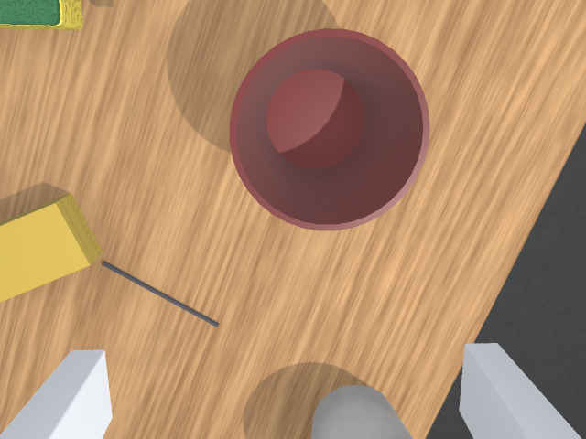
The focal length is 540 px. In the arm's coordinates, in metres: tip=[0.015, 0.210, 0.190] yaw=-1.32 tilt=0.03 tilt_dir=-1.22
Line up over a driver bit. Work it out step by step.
Driver bit: pixel (159, 294)
Going straight down, the gripper lands at: (273, 189)
Error right in the image ≈ -0.072 m
Error up in the image ≈ -0.079 m
Image right, in the arm's axes = (cos(yaw), sin(yaw)) = (cos(-1.32), sin(-1.32)) = (0.248, -0.969)
Image up, in the arm's axes = (-sin(yaw), cos(yaw)) = (0.969, 0.248)
Move = error right * image right + error up * image up = -0.072 * (0.248, -0.969) + (-0.079) * (0.969, 0.248) = (-0.094, 0.050) m
New position = tip + move = (0.015, 0.210) + (-0.094, 0.050) = (-0.079, 0.260) m
Length of the move = sqrt((-0.094)^2 + 0.050^2) = 0.106 m
Already lined up (within 0.02 m)? 0.106 >= 0.02, so no
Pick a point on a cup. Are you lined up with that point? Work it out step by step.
Cup: pixel (329, 129)
Going straight down, the gripper lands at: (273, 189)
Error right in the image ≈ 0.033 m
Error up in the image ≈ 0.024 m
Image right, in the arm's axes = (cos(yaw), sin(yaw)) = (cos(-1.32), sin(-1.32)) = (0.248, -0.969)
Image up, in the arm's axes = (-sin(yaw), cos(yaw)) = (0.969, 0.248)
Move = error right * image right + error up * image up = 0.033 * (0.248, -0.969) + 0.024 * (0.969, 0.248) = (0.031, -0.026) m
New position = tip + move = (0.015, 0.210) + (0.031, -0.026) = (0.046, 0.184) m
Length of the move = sqrt(0.031^2 + (-0.026)^2) = 0.040 m
Lined up (within 0.02 m)? 0.040 >= 0.02, so no
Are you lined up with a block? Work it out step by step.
Block: pixel (44, 246)
Going straight down, the gripper lands at: (273, 189)
Error right in the image ≈ -0.129 m
Error up in the image ≈ -0.038 m
Image right, in the arm's axes = (cos(yaw), sin(yaw)) = (cos(-1.32), sin(-1.32)) = (0.248, -0.969)
Image up, in the arm's axes = (-sin(yaw), cos(yaw)) = (0.969, 0.248)
Move = error right * image right + error up * image up = -0.129 * (0.248, -0.969) + (-0.038) * (0.969, 0.248) = (-0.069, 0.116) m
New position = tip + move = (0.015, 0.210) + (-0.069, 0.116) = (-0.054, 0.326) m
Length of the move = sqrt((-0.069)^2 + 0.116^2) = 0.135 m
Lined up (within 0.02 m)? 0.135 >= 0.02, so no
